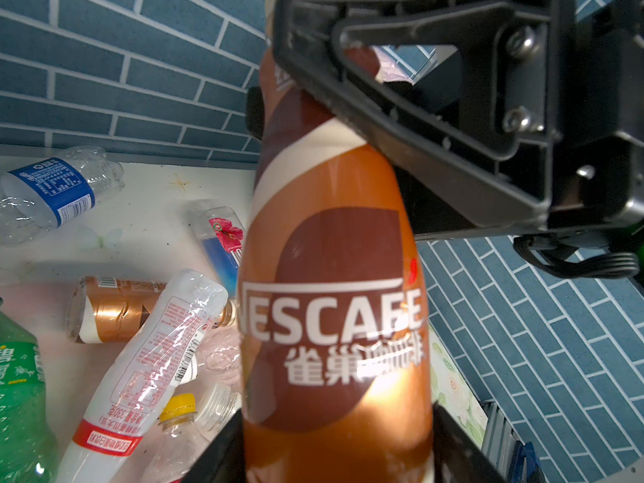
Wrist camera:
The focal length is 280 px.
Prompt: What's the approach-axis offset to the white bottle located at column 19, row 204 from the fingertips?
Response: 19.1 centimeters ahead.

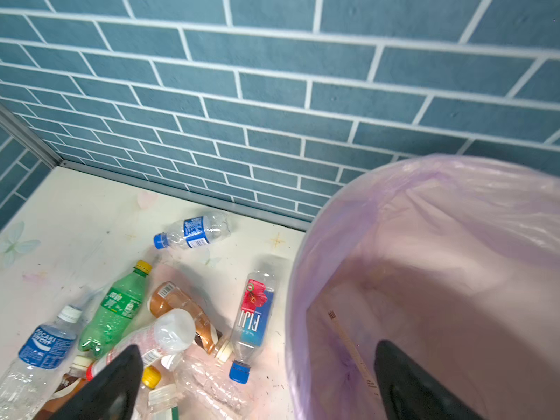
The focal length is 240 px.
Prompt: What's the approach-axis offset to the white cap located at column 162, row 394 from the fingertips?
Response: 15.3 centimeters ahead.

